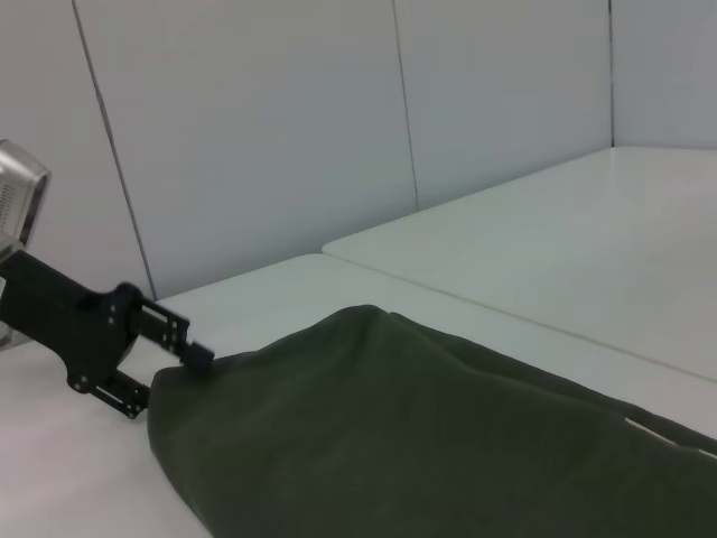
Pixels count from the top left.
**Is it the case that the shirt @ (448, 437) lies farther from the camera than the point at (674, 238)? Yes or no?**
no

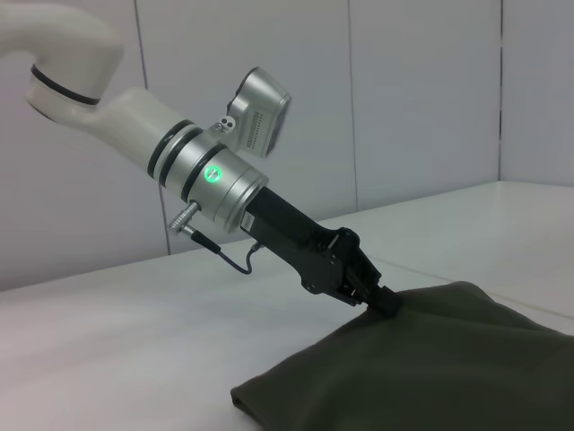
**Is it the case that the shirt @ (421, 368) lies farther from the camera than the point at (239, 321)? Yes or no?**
no

